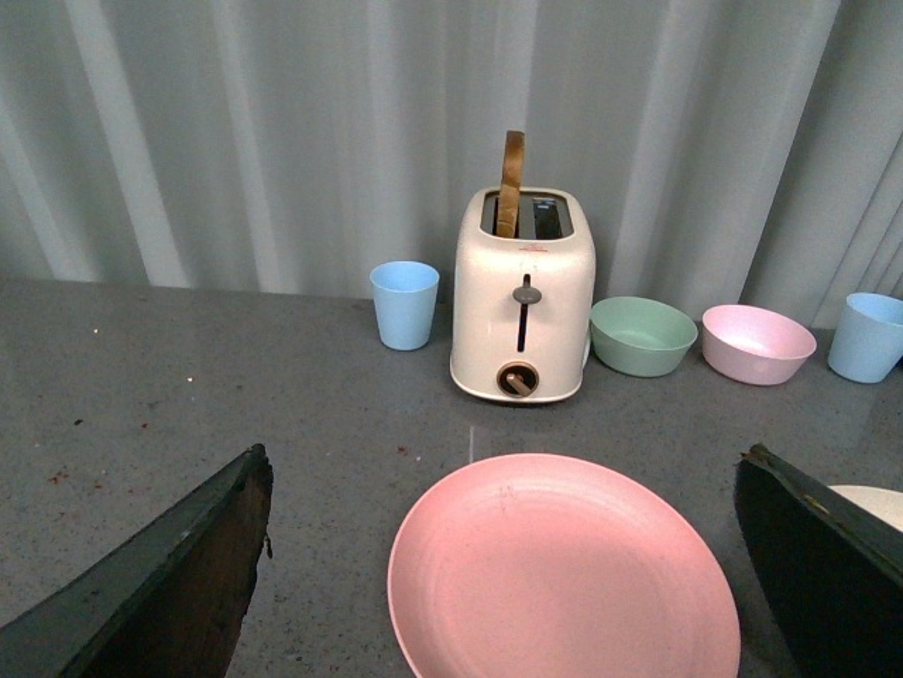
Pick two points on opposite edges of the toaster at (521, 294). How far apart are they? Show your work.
Physical size: about 12.6 cm
Edges: (455, 292), (592, 298)
Size in the image = sqrt((592 - 455)^2 + (298 - 292)^2) = 137 px
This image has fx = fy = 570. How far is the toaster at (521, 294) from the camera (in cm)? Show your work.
Depth = focal length * physical size / size in the image = 570 * 12.6 / 137 = 52.4 cm
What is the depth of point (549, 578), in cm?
40.5
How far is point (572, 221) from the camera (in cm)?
57.0
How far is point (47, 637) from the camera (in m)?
0.058
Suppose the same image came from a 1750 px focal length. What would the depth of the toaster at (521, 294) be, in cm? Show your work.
Depth = focal length * physical size / size in the image = 1750 * 12.6 / 137 = 160.9 cm
